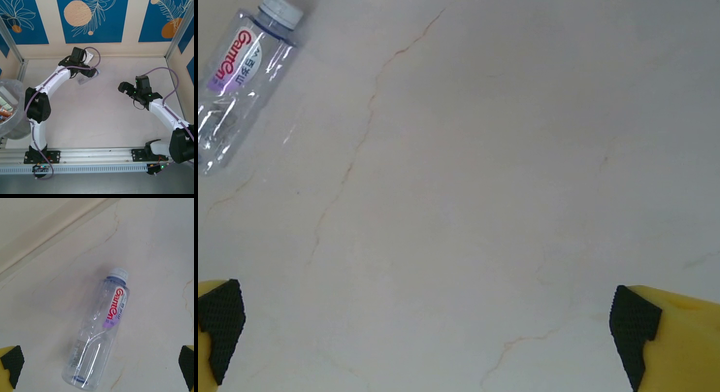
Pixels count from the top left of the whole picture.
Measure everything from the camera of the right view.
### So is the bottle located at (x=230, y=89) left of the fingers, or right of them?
left

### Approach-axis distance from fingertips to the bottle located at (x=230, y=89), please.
approx. 24.8 cm

